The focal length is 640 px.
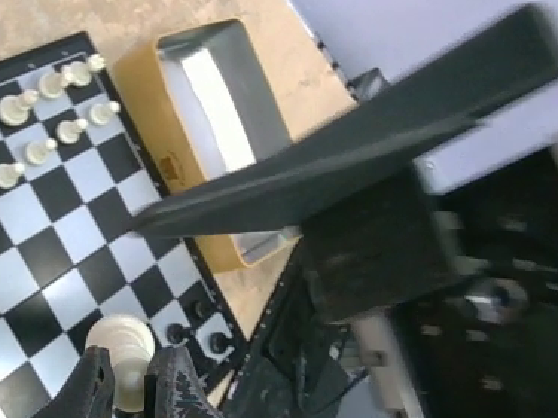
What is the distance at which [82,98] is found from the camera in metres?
0.45

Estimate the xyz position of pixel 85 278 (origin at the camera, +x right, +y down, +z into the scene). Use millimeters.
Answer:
(-132, 47, 419)

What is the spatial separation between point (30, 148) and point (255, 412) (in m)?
0.28

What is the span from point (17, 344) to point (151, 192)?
0.519 ft

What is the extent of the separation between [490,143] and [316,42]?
0.788ft

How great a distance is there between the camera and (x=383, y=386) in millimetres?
217

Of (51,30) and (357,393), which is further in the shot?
(357,393)

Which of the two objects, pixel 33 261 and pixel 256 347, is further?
pixel 256 347

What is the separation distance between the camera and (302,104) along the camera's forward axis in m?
0.68

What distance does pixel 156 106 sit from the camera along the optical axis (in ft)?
1.57

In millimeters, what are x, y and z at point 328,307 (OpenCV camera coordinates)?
(16, 33, 218)

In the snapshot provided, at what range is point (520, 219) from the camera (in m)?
0.20

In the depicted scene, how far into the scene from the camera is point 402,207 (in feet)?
0.68

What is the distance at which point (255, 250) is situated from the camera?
0.54m

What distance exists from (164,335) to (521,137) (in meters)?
0.52

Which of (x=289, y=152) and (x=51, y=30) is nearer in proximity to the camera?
(x=289, y=152)

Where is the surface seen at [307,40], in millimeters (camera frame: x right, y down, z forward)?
(27, -180, 714)

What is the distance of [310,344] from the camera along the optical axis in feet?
1.94

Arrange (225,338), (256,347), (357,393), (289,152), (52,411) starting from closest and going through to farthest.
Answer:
(52,411) < (289,152) < (225,338) < (256,347) < (357,393)

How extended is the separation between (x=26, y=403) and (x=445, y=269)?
0.28 metres

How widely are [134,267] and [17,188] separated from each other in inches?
4.07

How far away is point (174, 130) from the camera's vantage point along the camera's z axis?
0.48 meters

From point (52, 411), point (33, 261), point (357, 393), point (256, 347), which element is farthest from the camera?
point (357, 393)
